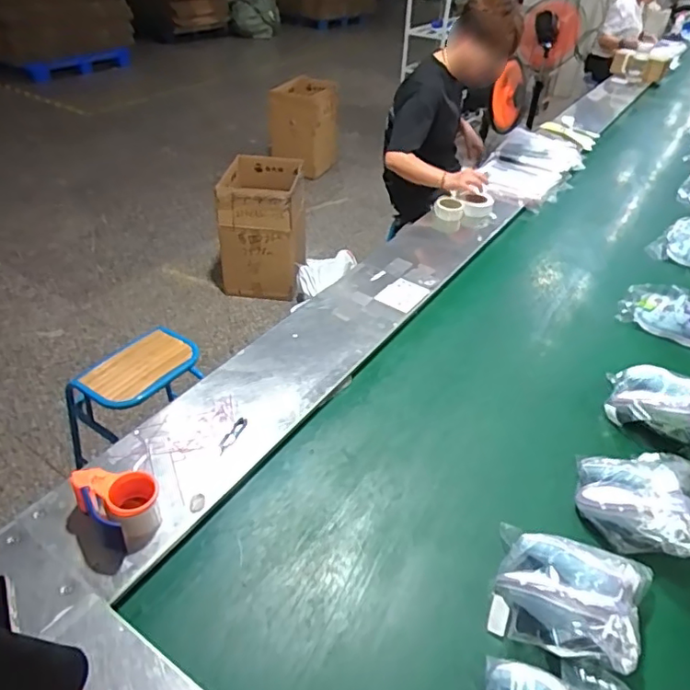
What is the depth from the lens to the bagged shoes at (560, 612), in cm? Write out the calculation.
Opposite edges: (493, 580), (639, 623)
Physical span across the view ≈ 23.1 cm
Span in the image = sqrt((639 - 493)^2 + (623 - 580)^2) = 152 px
Focal length ≈ 540 px
Depth = focal length * physical span / span in the image = 540 * 23.1 / 152 = 82.1 cm
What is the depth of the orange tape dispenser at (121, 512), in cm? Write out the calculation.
Opposite edges: (70, 485), (158, 485)
Physical span across the view ≈ 14.7 cm
Span in the image = 158 - 70 = 88 px
Depth = focal length * physical span / span in the image = 540 * 14.7 / 88 = 90.2 cm
